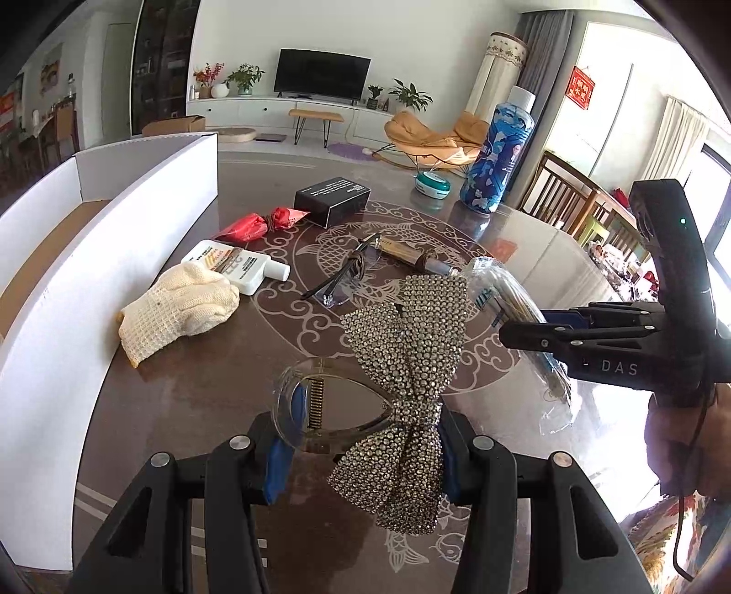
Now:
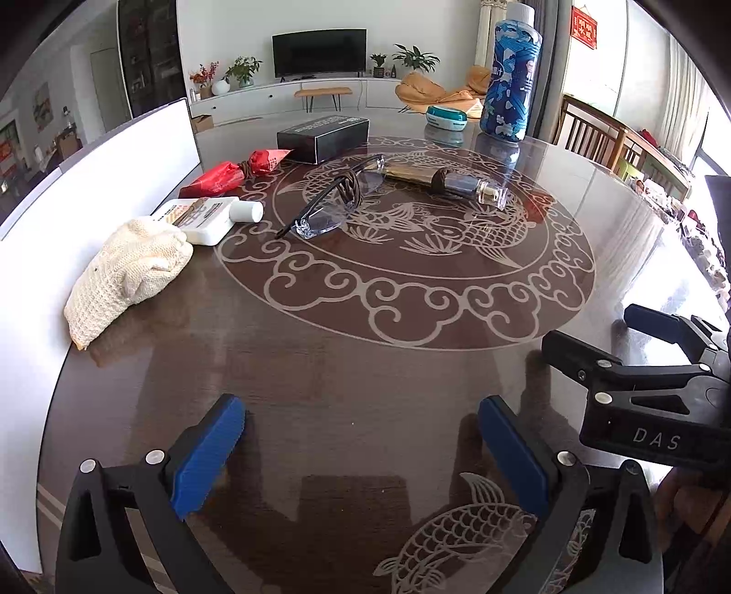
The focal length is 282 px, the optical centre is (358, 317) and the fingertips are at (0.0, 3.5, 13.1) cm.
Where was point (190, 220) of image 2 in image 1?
[230, 269]
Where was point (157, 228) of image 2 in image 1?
[211, 276]
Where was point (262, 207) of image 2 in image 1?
[288, 268]
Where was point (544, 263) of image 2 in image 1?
[488, 335]
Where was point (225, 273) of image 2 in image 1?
[263, 321]
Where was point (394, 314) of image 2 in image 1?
[385, 367]
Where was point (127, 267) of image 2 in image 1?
[193, 310]
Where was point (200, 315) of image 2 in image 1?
[243, 351]
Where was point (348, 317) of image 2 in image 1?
[356, 367]
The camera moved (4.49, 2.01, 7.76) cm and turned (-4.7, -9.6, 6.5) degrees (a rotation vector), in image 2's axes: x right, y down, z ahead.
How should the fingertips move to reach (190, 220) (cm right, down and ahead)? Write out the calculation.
In image 1: (230, 269)
Lens distortion: too large to triangulate
Depth ≈ 17.9 cm
Right of the camera ≈ -12.8 cm
Down from the camera ≈ -7.4 cm
Offset = (right, down, depth) - fingertips = (-12.8, -7.4, 17.9) - (0.0, 3.5, 13.1) = (-12.8, -10.9, 4.8) cm
Would closing now pinch that exact spot? no
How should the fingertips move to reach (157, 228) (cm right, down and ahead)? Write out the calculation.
In image 1: (211, 276)
Lens distortion: too large to triangulate
Depth ≈ 14.5 cm
Right of the camera ≈ -13.3 cm
Down from the camera ≈ -5.9 cm
Offset = (right, down, depth) - fingertips = (-13.3, -5.9, 14.5) - (0.0, 3.5, 13.1) = (-13.3, -9.4, 1.4) cm
Would closing now pinch that exact spot? no
